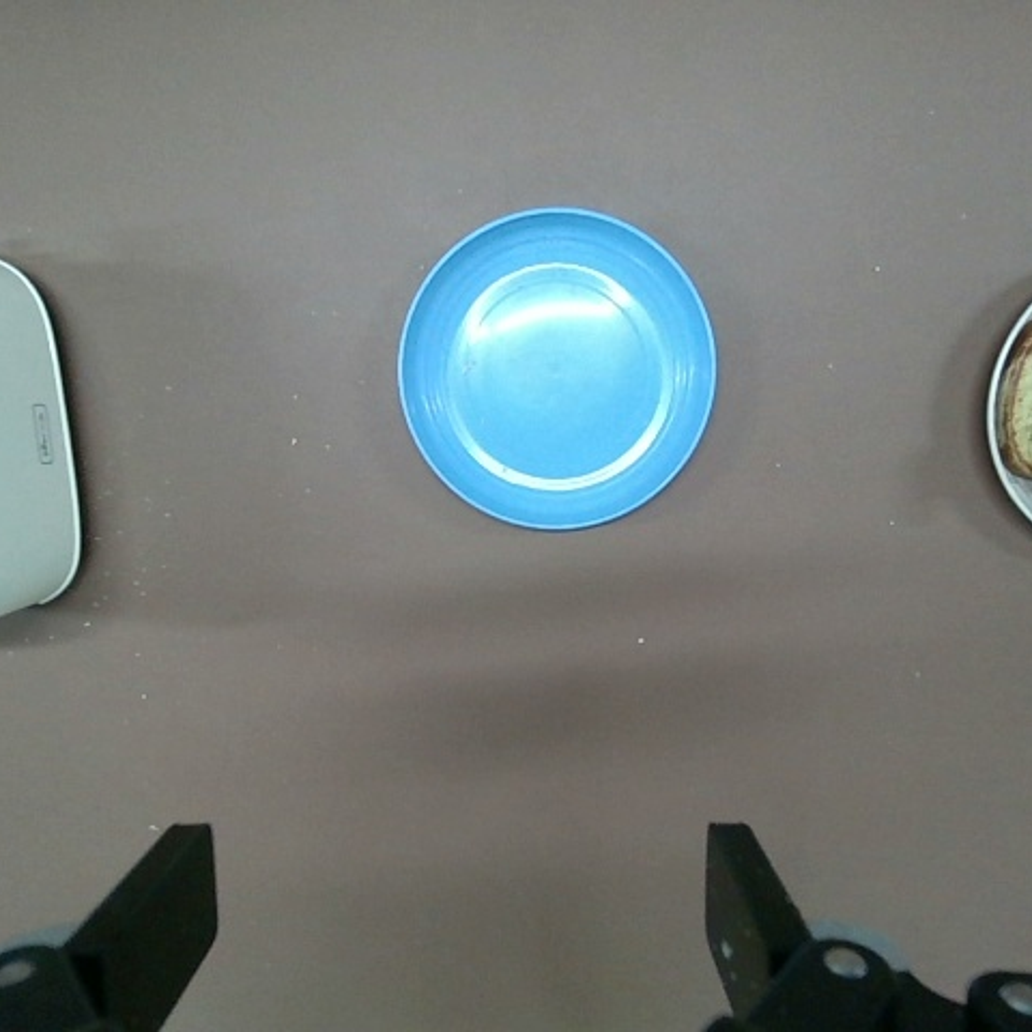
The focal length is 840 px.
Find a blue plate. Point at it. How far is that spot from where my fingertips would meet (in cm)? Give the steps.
Where the fingertips would meet: pixel (464, 840), depth ≈ 16.4 cm
Blue plate: pixel (560, 342), depth ≈ 53.7 cm
Forward = object depth - fingertip depth = 53.7 - 16.4 = 37.3 cm
Right of the fingertips ≈ 3.8 cm
Down from the fingertips ≈ -18.0 cm
Distance = √(forward² + right² + down²) = √(37.3² + 3.8² + (-18.0)²) = 41.6 cm
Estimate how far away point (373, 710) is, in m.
0.589
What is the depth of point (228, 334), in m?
0.549
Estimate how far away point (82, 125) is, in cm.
53.0
